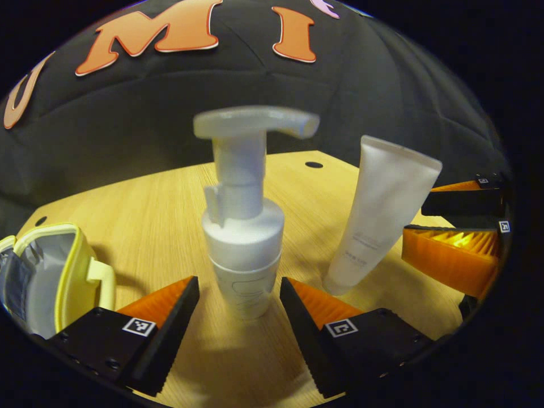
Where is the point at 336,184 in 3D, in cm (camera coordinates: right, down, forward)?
(16.4, -5.5, 43.2)

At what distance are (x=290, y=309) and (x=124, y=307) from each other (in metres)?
0.113

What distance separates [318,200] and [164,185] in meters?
0.362

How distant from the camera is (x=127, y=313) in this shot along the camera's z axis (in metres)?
0.060

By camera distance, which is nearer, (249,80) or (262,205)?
(262,205)

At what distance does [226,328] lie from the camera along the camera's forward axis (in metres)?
0.139

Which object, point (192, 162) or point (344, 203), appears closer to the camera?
point (344, 203)

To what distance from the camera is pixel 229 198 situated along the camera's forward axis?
0.268ft

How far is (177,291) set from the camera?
0.103m

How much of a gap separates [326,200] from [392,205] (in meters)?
0.241

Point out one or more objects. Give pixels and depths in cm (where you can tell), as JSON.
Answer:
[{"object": "white tube", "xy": [382, 215], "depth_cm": 12.3}, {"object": "white pump bottle", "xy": [241, 226], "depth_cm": 8.7}, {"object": "wooden table", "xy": [150, 226], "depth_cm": 25.9}, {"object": "small yellow suitcase", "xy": [48, 272]}]

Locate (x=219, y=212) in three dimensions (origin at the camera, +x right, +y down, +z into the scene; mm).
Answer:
(-26, 5, 86)

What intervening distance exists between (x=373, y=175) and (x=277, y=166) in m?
0.397

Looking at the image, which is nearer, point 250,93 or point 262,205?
point 262,205

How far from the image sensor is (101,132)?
0.278 meters

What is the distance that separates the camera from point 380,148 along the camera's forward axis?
111 mm

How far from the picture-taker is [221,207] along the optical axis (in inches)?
3.37

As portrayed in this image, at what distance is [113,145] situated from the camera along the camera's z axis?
0.321 m
